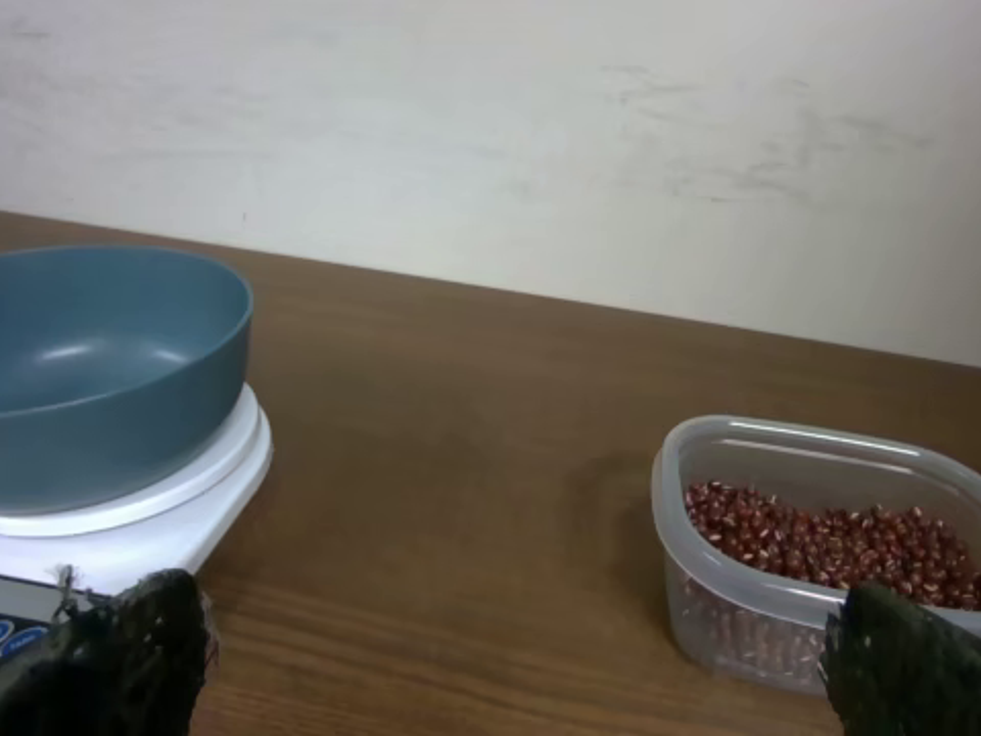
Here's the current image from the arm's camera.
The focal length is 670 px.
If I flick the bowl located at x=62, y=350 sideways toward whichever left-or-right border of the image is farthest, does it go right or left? right
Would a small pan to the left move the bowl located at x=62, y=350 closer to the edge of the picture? no
